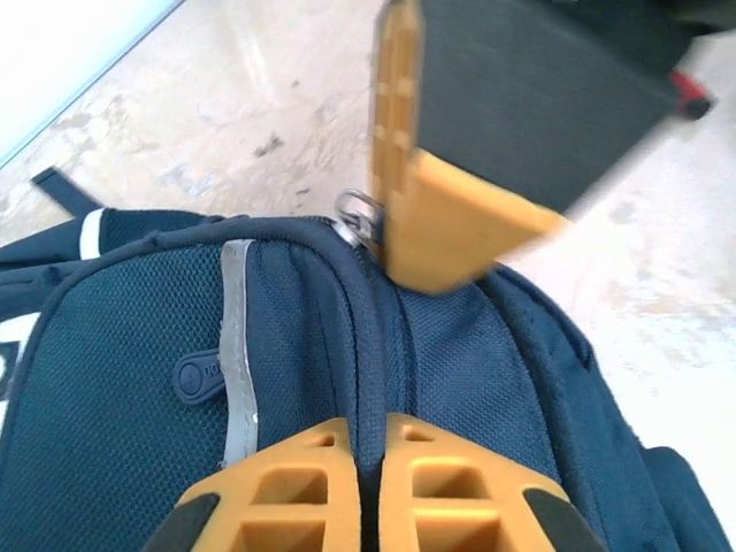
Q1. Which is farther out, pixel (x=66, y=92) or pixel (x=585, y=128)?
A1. pixel (x=66, y=92)

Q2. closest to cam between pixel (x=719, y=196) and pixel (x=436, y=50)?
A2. pixel (x=436, y=50)

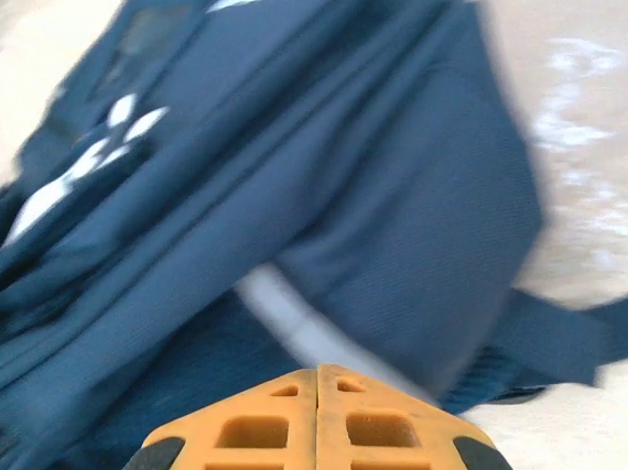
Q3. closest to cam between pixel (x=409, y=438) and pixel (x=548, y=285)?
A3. pixel (x=409, y=438)

